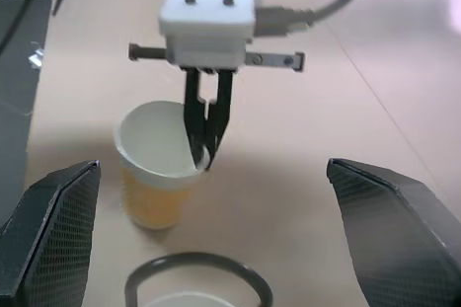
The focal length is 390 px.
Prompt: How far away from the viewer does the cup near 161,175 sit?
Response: Approximately 256 millimetres

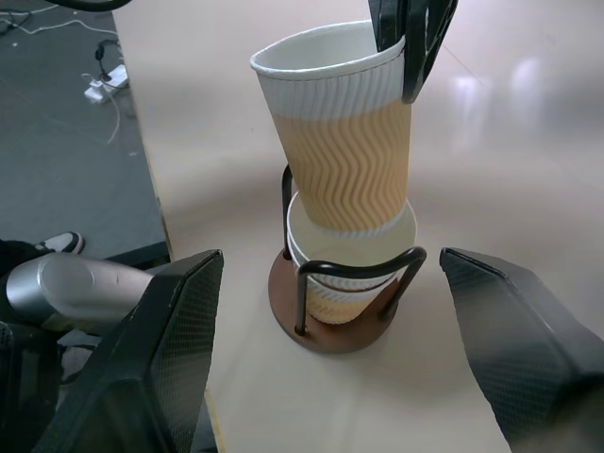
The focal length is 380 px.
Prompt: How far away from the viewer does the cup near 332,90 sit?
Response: Approximately 134 millimetres

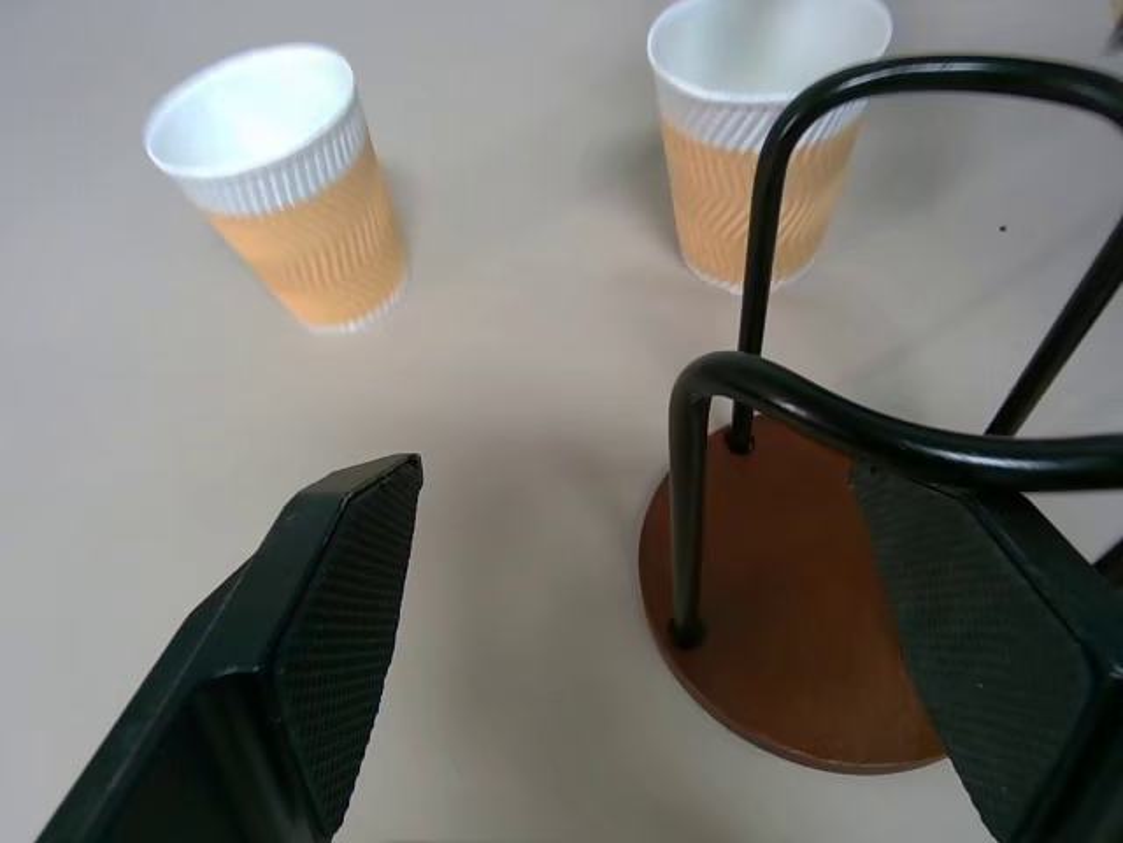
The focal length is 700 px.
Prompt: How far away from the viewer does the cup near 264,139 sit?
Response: Approximately 258 millimetres

